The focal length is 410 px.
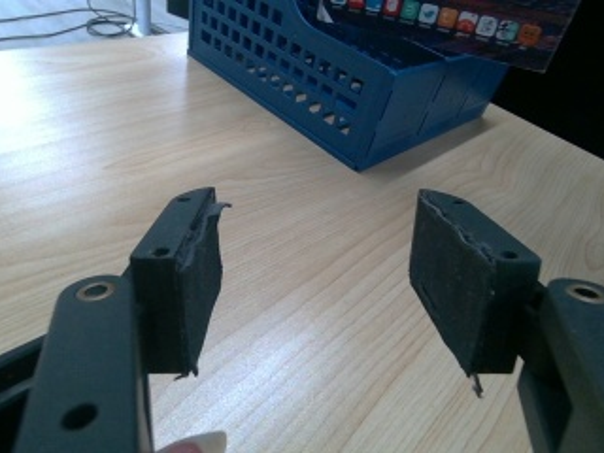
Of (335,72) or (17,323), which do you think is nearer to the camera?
(17,323)

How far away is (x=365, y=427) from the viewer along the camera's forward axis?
0.629 feet

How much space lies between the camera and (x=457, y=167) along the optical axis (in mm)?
391

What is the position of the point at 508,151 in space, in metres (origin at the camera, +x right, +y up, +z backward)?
(0.218, 0.079, -0.438)

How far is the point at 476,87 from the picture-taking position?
0.423m

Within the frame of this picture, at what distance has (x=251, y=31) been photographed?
379 mm

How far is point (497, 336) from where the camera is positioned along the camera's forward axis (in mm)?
82

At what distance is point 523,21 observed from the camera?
0.323 m

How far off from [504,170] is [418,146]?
88mm

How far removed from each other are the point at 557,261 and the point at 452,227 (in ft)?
0.911

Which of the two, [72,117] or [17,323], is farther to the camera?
[72,117]

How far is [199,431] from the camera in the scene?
175mm

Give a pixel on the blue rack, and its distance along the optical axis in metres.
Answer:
(316, 78), 0.346 metres

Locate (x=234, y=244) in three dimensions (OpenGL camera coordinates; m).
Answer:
(-0.043, -0.011, -0.259)

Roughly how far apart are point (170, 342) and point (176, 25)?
214.2 cm

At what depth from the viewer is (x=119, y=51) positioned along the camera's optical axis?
42.4cm

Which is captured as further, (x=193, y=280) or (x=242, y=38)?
(x=242, y=38)

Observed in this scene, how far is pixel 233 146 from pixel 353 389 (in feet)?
0.709
